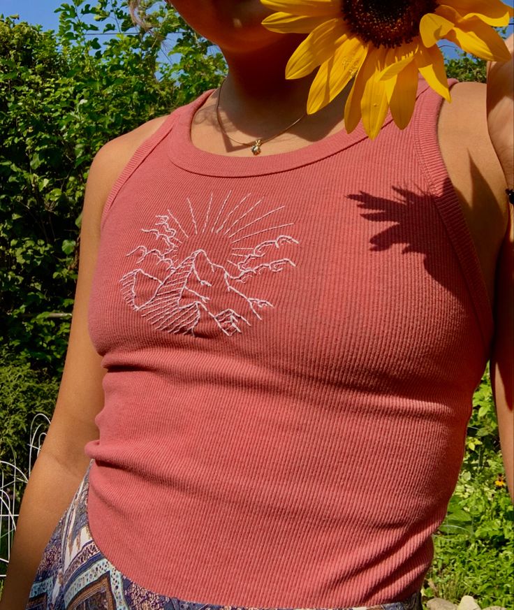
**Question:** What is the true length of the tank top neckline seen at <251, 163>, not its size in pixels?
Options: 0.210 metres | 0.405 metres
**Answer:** 0.210 metres

